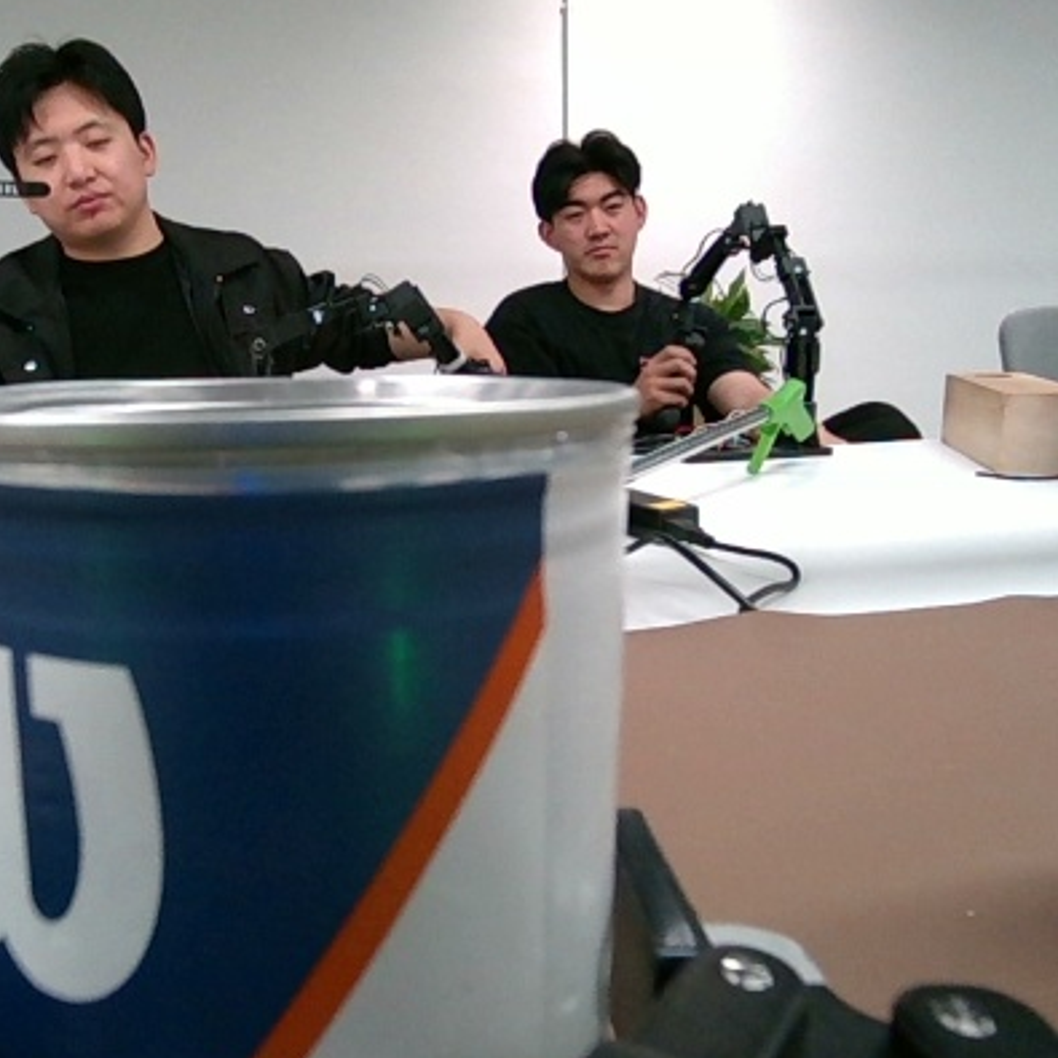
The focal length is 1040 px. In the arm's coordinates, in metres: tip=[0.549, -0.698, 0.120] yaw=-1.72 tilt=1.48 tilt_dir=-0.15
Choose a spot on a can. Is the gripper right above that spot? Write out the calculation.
Can: at (271, 756)
Spot straight below the gripper: (317, 891)
Error right in the image: about 0.002 m
Error up in the image: about -0.067 m, after correcting for the viewing angle (in raw pixels, the point is above the landing spot)
Image right, in the arm's axes = (cos(yaw), sin(yaw)) = (cos(-1.72), sin(-1.72)) = (-0.149, -0.989)
Image up, in the arm's axes = (-sin(yaw), cos(yaw)) = (0.989, -0.149)
Move = error right * image right + error up * image up = 0.002 * (-0.149, -0.989) + (-0.067) * (0.989, -0.149) = (-0.067, 0.008) m
Goal = tip + move = (0.549, -0.698) + (-0.067, 0.008) = (0.482, -0.690) m
Length of the move = sqrt((-0.067)^2 + 0.008^2) = 0.067 m
Lined up (within 0.02 m)? 0.067 >= 0.02, so no
